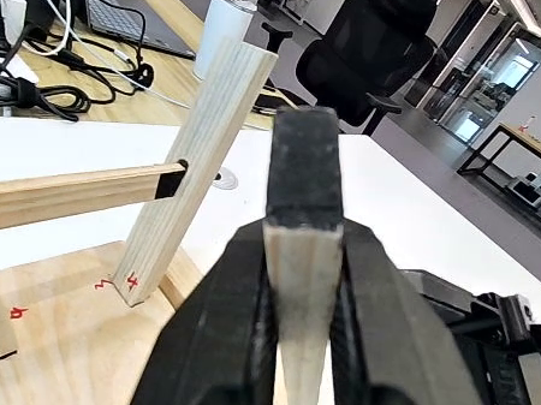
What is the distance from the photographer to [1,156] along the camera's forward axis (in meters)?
0.408

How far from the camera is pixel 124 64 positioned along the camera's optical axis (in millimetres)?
737

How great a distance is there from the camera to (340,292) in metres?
0.069

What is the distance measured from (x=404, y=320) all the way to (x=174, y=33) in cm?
109.0

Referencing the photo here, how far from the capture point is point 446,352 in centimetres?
5.4

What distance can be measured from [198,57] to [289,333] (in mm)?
862

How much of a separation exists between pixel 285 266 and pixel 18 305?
0.273 metres

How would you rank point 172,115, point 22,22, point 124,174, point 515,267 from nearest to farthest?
1. point 124,174
2. point 22,22
3. point 172,115
4. point 515,267

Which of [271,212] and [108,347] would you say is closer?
[271,212]

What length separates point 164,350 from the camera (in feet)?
0.198

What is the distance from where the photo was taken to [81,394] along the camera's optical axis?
0.787 ft

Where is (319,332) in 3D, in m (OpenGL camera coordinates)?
(0.011, -0.029, -0.080)

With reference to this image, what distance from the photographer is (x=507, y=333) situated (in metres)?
0.158

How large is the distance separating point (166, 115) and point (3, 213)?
1.621 ft

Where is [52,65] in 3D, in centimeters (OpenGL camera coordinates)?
(-33.5, 21.1, -60.9)

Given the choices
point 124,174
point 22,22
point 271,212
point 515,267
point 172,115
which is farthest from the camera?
point 515,267

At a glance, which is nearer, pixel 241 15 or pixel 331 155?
pixel 331 155

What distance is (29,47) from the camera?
59.5 centimetres

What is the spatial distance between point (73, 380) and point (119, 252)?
11.7 cm

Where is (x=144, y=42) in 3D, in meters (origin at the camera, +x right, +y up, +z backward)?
(-0.273, 0.351, -0.851)

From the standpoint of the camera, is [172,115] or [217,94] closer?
[217,94]

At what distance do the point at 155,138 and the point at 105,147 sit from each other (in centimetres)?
8.4

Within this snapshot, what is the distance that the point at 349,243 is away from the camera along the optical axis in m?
0.078
